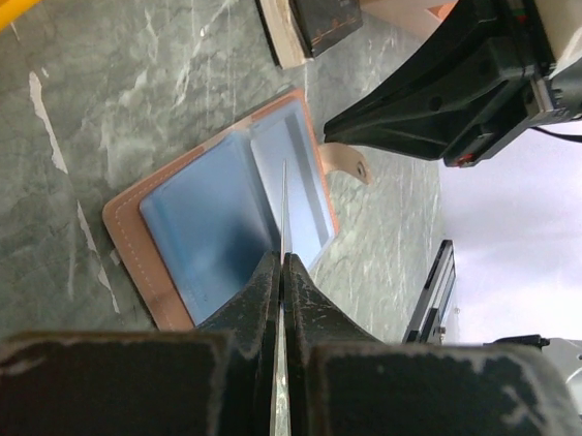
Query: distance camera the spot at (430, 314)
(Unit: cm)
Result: 57.9 centimeters
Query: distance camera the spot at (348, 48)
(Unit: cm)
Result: 33.2 centimeters
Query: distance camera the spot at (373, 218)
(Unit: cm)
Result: 37.9 centimeters
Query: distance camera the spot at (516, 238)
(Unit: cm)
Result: 69.1 centimeters
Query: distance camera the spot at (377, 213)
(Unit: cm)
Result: 39.1 centimeters
